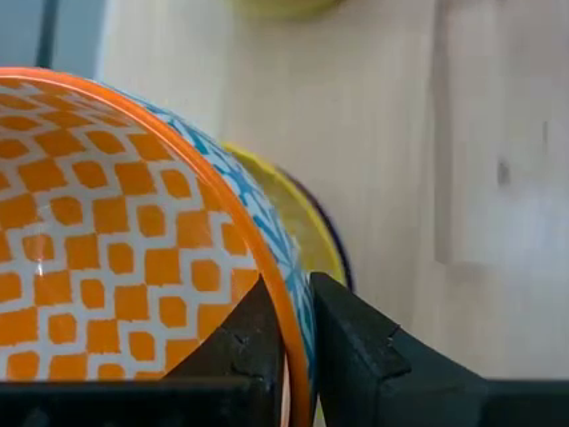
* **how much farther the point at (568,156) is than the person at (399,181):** person not found
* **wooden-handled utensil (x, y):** wooden-handled utensil not visible
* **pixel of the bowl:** (27,251)
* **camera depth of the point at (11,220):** 133 mm
